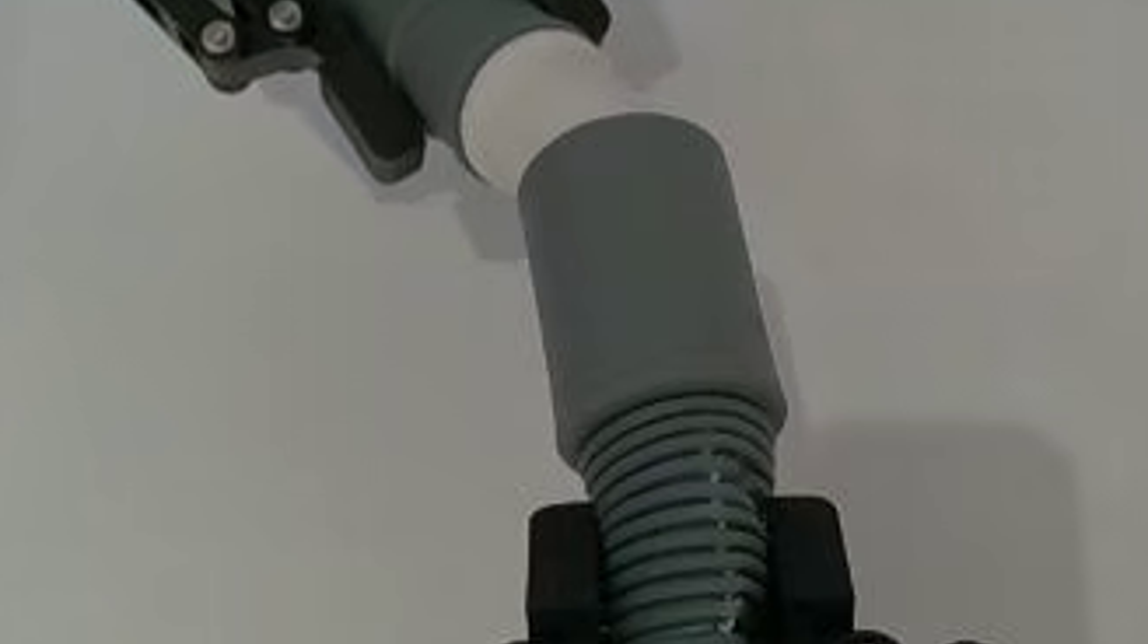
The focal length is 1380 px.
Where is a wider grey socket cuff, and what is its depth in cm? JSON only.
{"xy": [645, 292], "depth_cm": 17.2}
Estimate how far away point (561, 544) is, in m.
0.166
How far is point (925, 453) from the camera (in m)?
0.251
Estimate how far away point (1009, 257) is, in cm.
27.3
